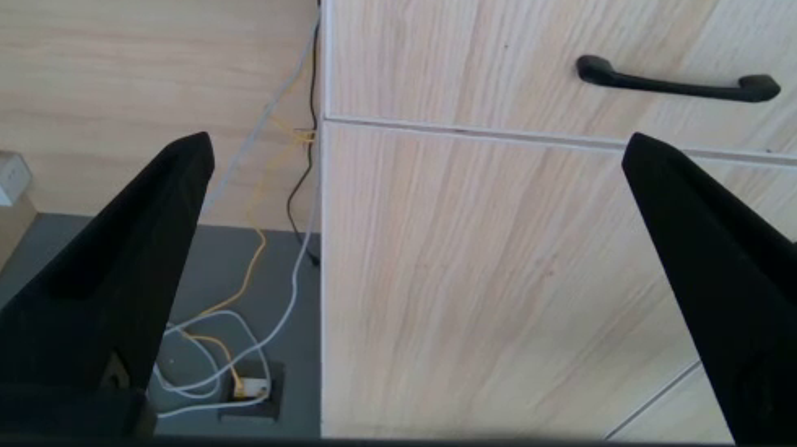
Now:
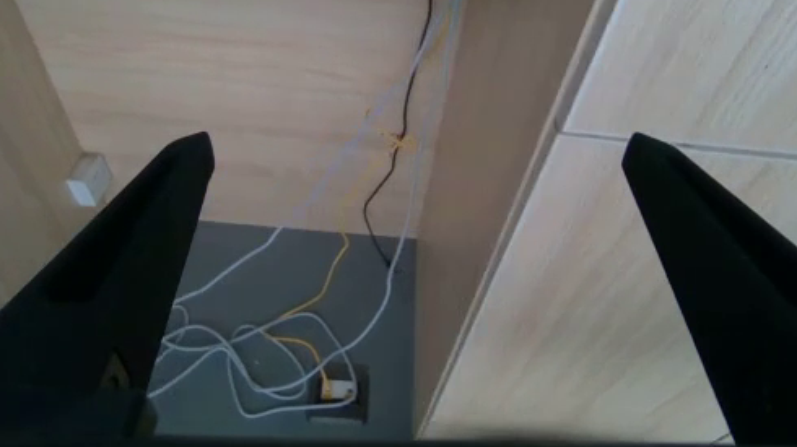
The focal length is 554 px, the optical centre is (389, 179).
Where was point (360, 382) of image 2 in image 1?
[274, 380]
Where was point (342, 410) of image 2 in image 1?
[254, 408]
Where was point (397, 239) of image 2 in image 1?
hidden
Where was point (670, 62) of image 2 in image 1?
[405, 43]
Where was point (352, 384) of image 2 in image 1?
[266, 382]
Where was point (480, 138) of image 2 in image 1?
hidden
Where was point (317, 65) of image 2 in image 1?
[220, 59]
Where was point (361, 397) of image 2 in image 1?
[275, 395]
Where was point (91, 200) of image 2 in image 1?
[6, 199]
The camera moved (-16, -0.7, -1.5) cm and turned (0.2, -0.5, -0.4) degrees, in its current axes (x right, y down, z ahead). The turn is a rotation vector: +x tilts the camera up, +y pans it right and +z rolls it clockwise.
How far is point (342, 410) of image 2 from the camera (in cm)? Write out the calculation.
In image 1: (254, 408)
Lens distortion: small
Without the rotation = (254, 408) rotated by (-0.2, 0.5, 0.4) degrees = (257, 409)
Parallax in x = 257 - 342 = -85 px
Pixels from centre = 257 - 389 = -132 px
Depth = (focal length * move right - pixels from centre * move ahead) / parallax = (554 * (-16) - (-132) * (-1.5)) / (-85) = (-8864 - 198) / (-85) = -9062 / (-85) = 106.6 cm
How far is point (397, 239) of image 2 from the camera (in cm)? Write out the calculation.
In image 1: hidden, so can't triangulate
Depth ≈ 132.1 cm
